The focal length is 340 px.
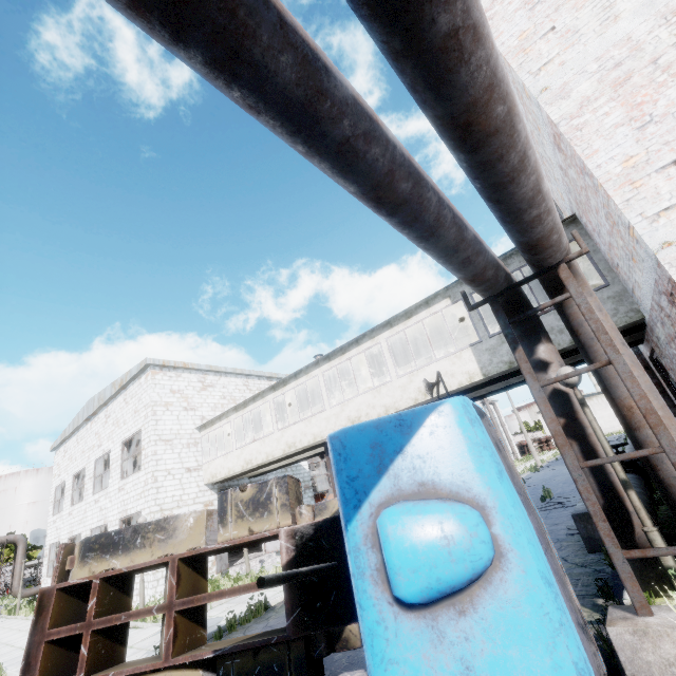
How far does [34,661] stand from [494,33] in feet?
45.5

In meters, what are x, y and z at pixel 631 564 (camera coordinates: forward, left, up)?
(5.52, -4.79, -3.70)

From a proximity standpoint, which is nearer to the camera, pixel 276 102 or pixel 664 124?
pixel 276 102

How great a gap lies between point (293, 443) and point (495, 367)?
339 inches

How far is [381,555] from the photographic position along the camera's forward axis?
330 centimetres

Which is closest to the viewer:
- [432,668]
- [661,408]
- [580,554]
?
[432,668]

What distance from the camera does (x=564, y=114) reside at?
566 centimetres

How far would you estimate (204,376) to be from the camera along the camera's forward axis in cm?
2069

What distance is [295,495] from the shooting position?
6.37 m

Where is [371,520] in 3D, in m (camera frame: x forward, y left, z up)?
(3.48, -0.34, -1.88)

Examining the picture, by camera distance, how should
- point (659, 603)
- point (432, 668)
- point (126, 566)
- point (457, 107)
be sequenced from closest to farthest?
point (457, 107), point (432, 668), point (659, 603), point (126, 566)

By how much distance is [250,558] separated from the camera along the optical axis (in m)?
18.5

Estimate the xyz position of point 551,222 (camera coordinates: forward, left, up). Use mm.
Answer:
(4016, -2541, 1374)

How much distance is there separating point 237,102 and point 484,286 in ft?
13.5

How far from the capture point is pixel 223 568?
16.5 metres

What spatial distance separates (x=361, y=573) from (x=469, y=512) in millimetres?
1205

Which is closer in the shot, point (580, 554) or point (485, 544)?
point (485, 544)

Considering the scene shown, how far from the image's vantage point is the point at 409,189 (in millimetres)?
3016

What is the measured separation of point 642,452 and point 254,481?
19632 millimetres

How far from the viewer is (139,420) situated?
18.2 meters

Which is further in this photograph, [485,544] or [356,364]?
[356,364]

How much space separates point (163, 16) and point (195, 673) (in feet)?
25.2

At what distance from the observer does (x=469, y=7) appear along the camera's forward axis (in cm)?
193
